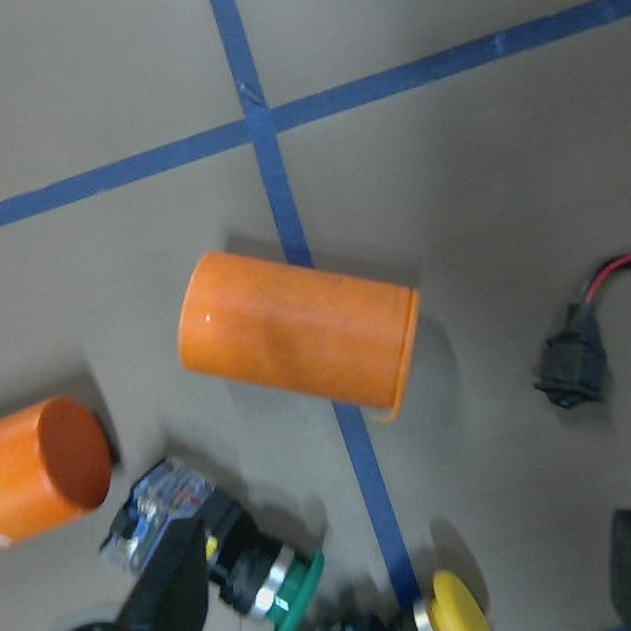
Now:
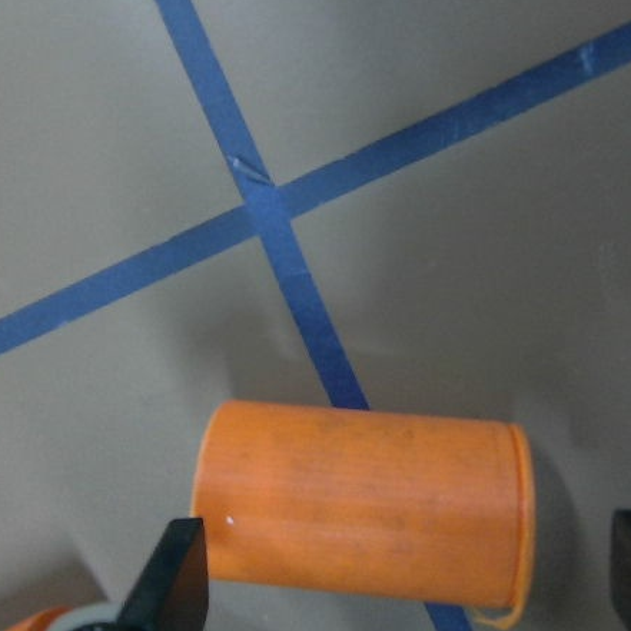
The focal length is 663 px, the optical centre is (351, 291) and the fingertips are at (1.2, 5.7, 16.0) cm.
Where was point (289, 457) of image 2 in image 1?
[254, 282]
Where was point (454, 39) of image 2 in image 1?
[408, 18]
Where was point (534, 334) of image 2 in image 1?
[440, 234]
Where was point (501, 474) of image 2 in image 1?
[395, 312]
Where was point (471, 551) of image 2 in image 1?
[367, 361]
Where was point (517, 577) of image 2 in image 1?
[396, 384]
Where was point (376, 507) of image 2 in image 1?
[307, 320]
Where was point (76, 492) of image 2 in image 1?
[93, 320]
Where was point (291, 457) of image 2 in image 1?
[255, 283]
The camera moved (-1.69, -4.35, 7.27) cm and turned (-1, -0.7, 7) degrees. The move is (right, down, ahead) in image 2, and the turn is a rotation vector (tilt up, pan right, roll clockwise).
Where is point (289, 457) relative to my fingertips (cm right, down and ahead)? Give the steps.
Match in image 1: (254, 282)
Lens distortion: small
Corrected for the turn = (254, 282) rotated by (1, 0.7, -7) degrees = (261, 282)
Parallax in y = 282 - 457 = -175 px
Pixels from centre = 282 - 291 = -9 px
Depth = (focal length * move down - pixels from centre * move ahead) / parallax = (663 * (-4.35) - (-9) * 7.27) / (-175) = (-2884.05 - (-65.43)) / (-175) = -2818.62 / (-175) = 16.1 cm
Right of the camera = (x - centre x) * depth / focal length = (289 - 351) * 16.1 / 663 = -1.5 cm
Down from the camera = (y - centre y) * depth / focal length = (457 - 291) * 16.1 / 663 = 4.0 cm
Offset = (right, down, depth) - fingertips = (-1.5, 4.0, 16.1) - (1.2, 5.7, 16.0) = (-2.7, -1.7, 0.1) cm
Is that point where the fingertips would close? maybe
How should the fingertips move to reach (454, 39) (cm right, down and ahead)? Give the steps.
Match in image 1: (408, 18)
Lens distortion: small
Corrected for the turn = (408, 18) rotated by (1, 0.7, -7) degrees = (382, -1)
Parallax in x = 382 - 454 = -72 px
Pixels from centre = 382 - 351 = 31 px
Depth = (focal length * move right - pixels from centre * move ahead) / parallax = (663 * (-1.69) - 31 * 7.27) / (-72) = (-1120.47 - 225.37) / (-72) = -1345.84 / (-72) = 18.7 cm
Right of the camera = (x - centre x) * depth / focal length = (454 - 351) * 18.7 / 663 = 2.9 cm
Down from the camera = (y - centre y) * depth / focal length = (39 - 291) * 18.7 / 663 = -7.1 cm
Offset = (right, down, depth) - fingertips = (2.9, -7.1, 18.7) - (1.2, 5.7, 16.0) = (1.7, -12.8, 2.7) cm
Is that point where the fingertips would close? no
